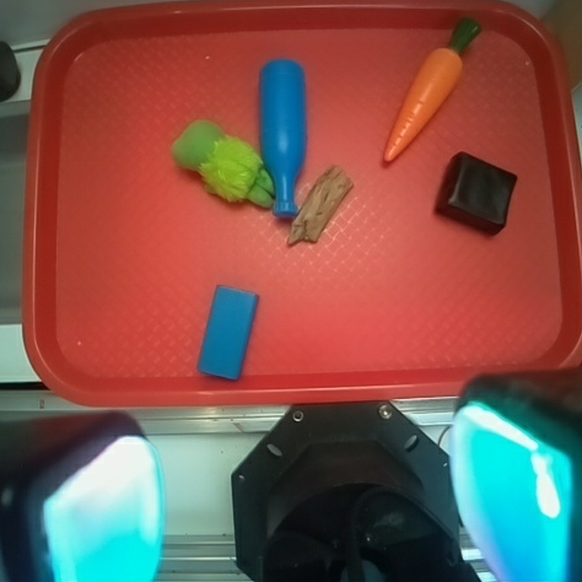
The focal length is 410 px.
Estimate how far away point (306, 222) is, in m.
0.278
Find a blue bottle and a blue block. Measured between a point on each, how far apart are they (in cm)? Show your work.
Blue bottle: at (284, 129), depth ~ 26.7 cm
Blue block: at (228, 333), depth ~ 26.5 cm
Offset in the image plane ~ 14.0 cm
Depth offset = 26.7 - 26.5 = 0.2 cm
Straight-line distance = sqrt(offset in the image plane**2 + depth offset**2) = sqrt(14.0**2 + 0.2**2) = 14.0 cm
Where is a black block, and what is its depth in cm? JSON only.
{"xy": [477, 193], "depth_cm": 26.9}
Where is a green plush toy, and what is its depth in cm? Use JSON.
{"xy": [222, 165], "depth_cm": 25.8}
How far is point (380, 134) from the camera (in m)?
0.292
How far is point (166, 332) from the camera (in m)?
0.277
